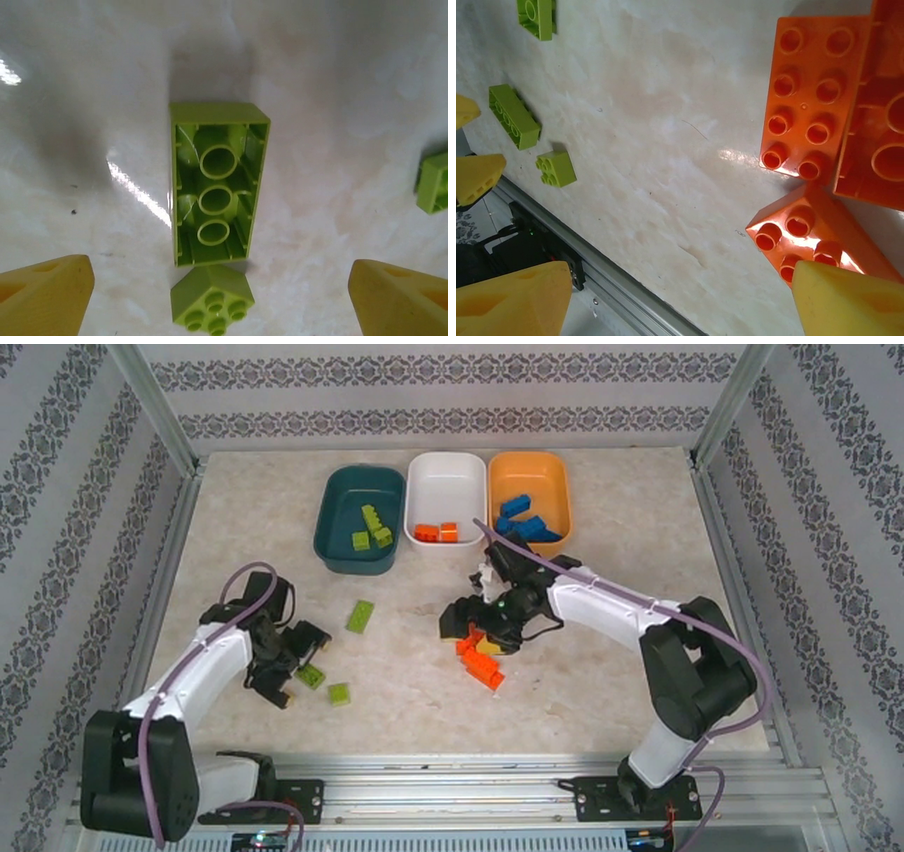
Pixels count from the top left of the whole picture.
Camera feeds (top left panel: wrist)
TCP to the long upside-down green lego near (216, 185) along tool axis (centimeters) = 1.6
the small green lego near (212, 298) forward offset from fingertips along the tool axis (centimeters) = 2.4
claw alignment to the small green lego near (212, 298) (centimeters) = 0.4 to the left; 4.2 down
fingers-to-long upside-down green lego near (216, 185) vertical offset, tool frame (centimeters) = 2.4 up
